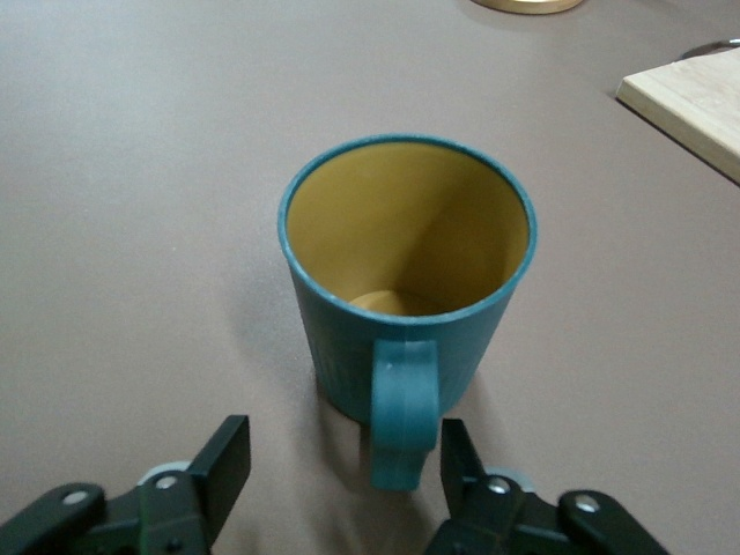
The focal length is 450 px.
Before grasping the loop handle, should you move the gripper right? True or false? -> true
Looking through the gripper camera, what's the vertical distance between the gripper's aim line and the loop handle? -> up: 3.3 cm
